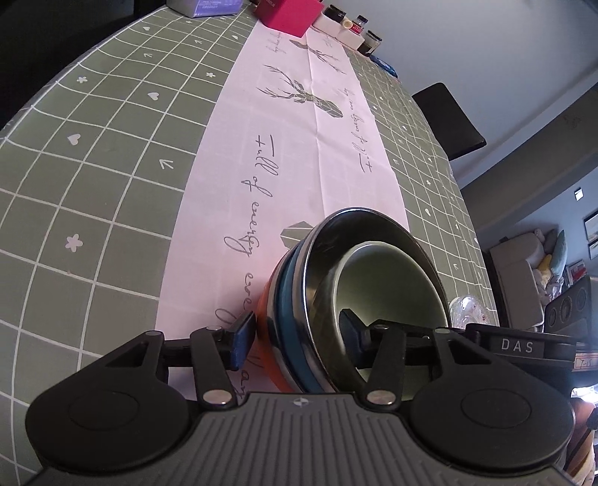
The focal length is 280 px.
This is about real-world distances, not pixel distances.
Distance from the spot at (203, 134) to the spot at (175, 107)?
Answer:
~52 millimetres
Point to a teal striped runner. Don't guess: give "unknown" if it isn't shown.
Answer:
unknown
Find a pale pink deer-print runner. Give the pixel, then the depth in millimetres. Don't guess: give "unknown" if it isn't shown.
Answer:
(299, 157), 326 millimetres
